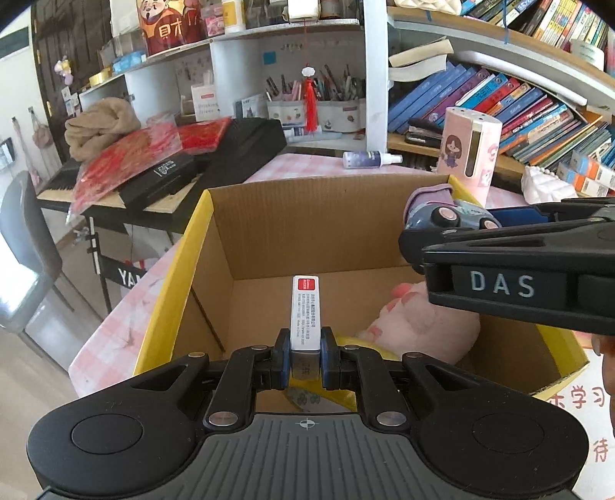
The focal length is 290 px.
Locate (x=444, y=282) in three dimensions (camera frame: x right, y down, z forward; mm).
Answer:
(47, 6, 92)

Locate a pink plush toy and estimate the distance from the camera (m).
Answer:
[427, 327], 0.184 m

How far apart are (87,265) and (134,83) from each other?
4.635 ft

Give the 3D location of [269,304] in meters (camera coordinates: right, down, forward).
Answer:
(-0.041, 0.040, 0.294)

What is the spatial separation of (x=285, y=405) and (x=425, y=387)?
0.17 meters

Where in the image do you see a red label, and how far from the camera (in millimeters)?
(307, 284), 158 millimeters

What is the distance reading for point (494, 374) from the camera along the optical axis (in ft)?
0.59

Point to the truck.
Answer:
(446,215)

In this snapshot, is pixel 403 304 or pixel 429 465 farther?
pixel 403 304

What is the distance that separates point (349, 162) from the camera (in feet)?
1.69

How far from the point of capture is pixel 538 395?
0.302 feet

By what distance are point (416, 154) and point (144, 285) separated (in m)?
0.55

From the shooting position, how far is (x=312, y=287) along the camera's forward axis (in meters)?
0.16

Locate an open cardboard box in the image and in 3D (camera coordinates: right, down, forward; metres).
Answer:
(215, 246), at (-0.088, -0.018, 0.260)

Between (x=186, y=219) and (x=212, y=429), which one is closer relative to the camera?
(x=212, y=429)

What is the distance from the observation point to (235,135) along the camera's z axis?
22.57 inches

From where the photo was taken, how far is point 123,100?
71.1cm

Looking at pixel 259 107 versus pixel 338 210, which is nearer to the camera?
pixel 338 210

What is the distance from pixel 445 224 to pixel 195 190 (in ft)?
1.45

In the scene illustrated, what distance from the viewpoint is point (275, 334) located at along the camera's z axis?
0.27m

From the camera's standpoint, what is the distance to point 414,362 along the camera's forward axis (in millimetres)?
87
